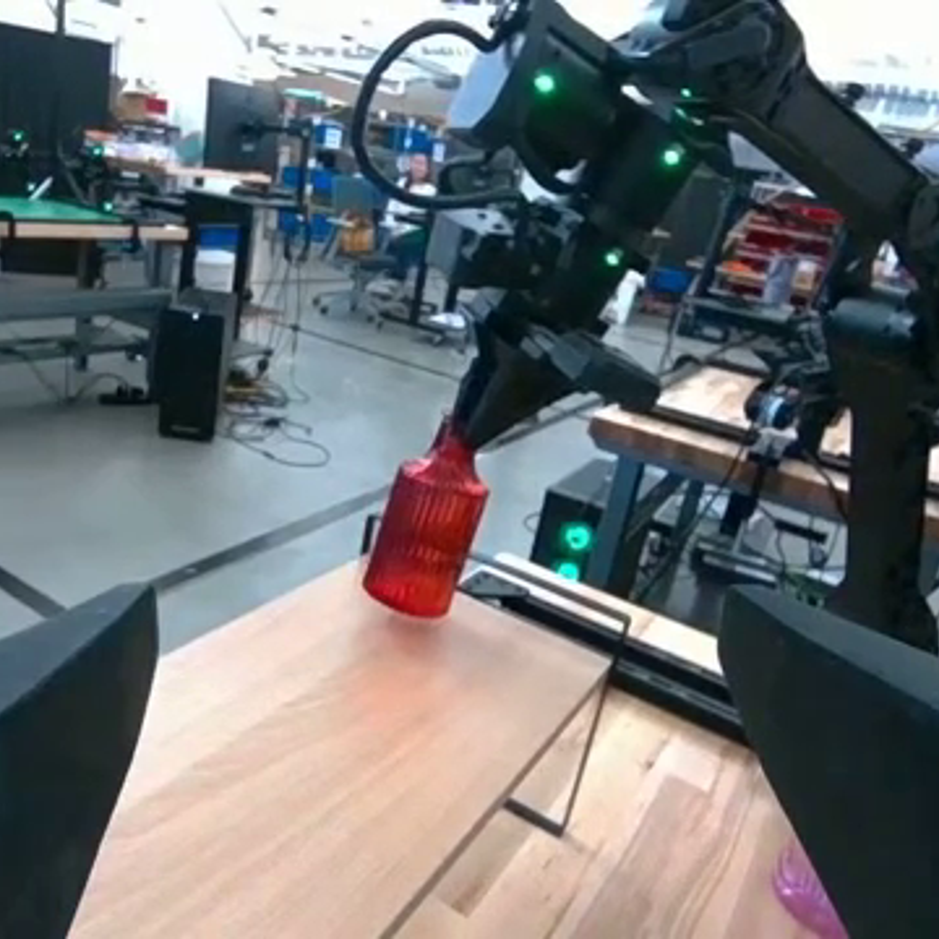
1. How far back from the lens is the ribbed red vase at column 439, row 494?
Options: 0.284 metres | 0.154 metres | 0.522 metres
0.522 metres
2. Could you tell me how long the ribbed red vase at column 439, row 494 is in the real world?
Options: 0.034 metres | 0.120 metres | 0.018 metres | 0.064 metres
0.120 metres
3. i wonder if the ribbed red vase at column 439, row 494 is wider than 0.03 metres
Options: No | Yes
Yes
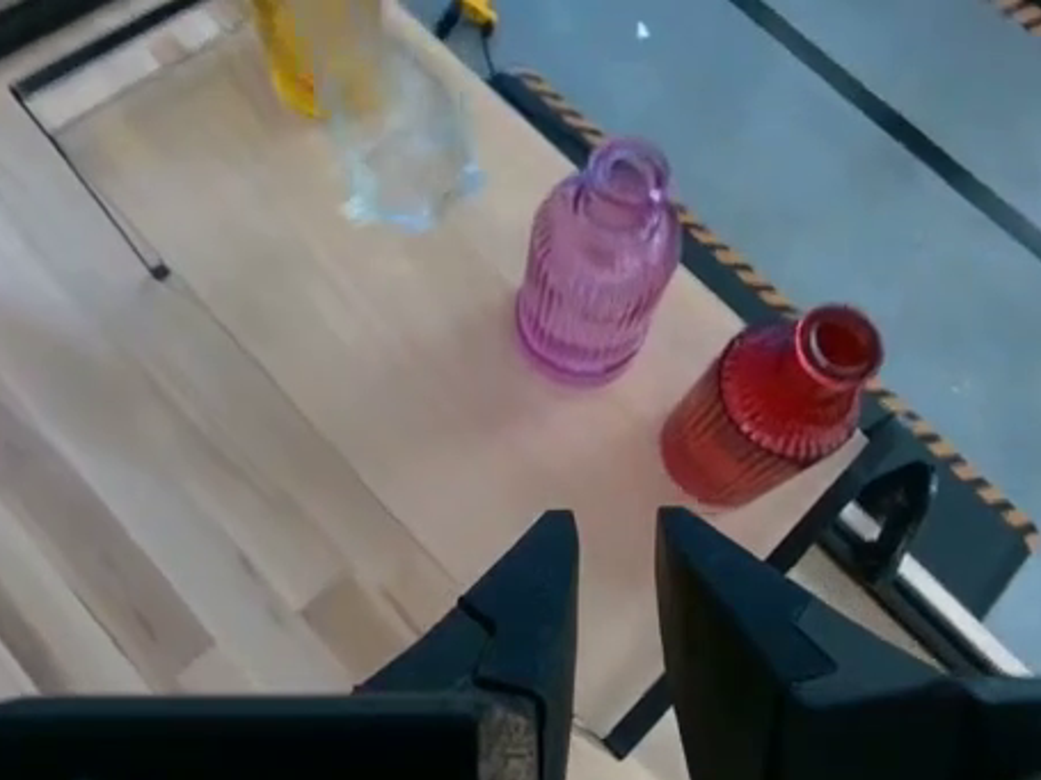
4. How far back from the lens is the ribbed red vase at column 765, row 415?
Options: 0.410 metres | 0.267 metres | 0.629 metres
0.267 metres
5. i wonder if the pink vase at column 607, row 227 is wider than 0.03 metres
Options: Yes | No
Yes
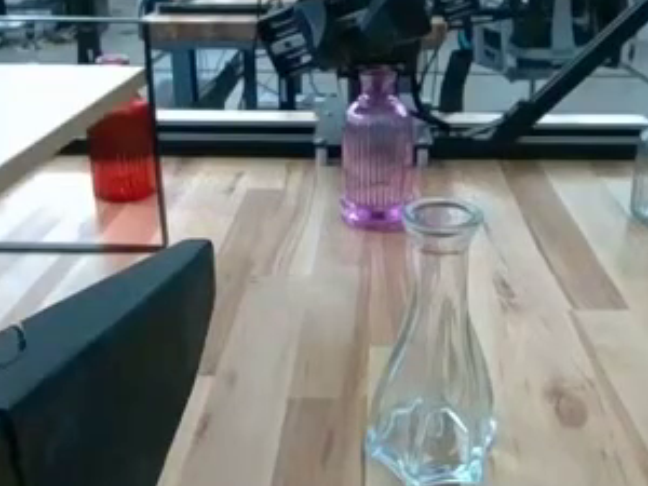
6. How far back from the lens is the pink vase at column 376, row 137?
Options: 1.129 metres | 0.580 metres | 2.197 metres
0.580 metres
